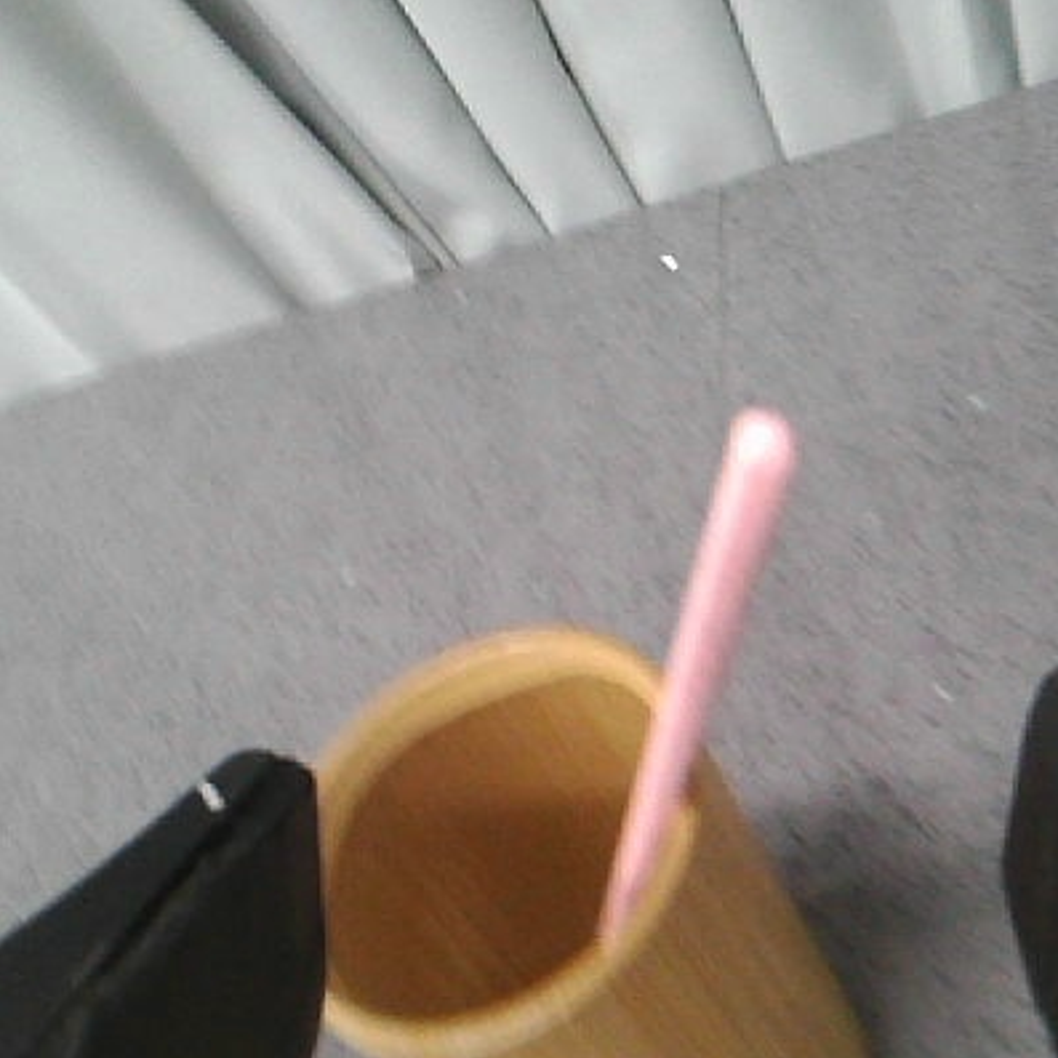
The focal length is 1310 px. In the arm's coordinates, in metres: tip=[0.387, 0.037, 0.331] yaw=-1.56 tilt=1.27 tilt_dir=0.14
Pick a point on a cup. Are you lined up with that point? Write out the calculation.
Cup: at (473, 792)
Where the gripper would land, going straight down: below the picture
Error right in the picture ≈ -0.086 m
Error up in the picture ≈ 0.103 m
Picture right, in the arm's axes = (cos(yaw), sin(yaw)) = (cos(-1.56), sin(-1.56)) = (0.011, -1.000)
Picture up, in the arm's axes = (-sin(yaw), cos(yaw)) = (1.000, 0.011)
Move = error right × picture right + error up × picture up = -0.086 × (0.011, -1.000) + 0.103 × (1.000, 0.011) = (0.102, 0.087) m
Goal = tip + move = (0.387, 0.037) + (0.102, 0.087) = (0.489, 0.124) m
Length of the move = √(0.102² + 0.087²) = 0.134 m
Lined up (within 0.02 m)? 0.134 ≥ 0.02, so no
